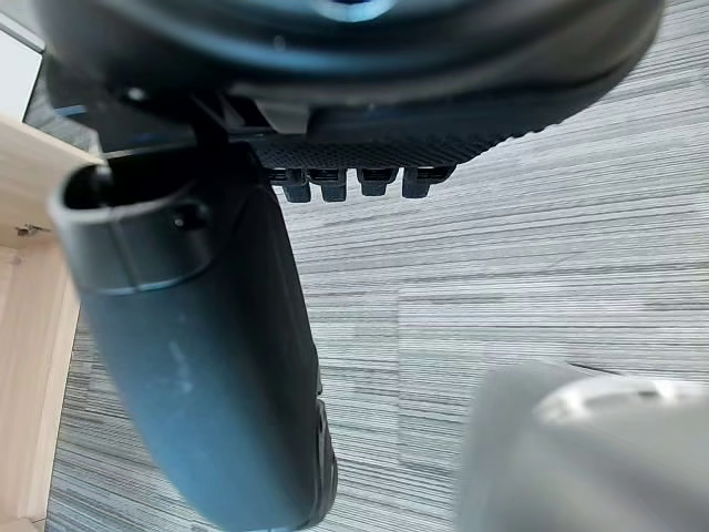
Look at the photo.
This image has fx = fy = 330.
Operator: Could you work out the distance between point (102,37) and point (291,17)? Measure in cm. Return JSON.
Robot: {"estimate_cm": 2.5}
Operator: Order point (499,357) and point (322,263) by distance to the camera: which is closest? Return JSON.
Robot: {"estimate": "point (499,357)"}
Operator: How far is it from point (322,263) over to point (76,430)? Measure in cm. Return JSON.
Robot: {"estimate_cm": 89.3}
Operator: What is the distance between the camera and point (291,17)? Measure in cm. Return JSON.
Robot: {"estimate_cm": 4.2}
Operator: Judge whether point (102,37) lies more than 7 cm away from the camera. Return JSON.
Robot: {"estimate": false}
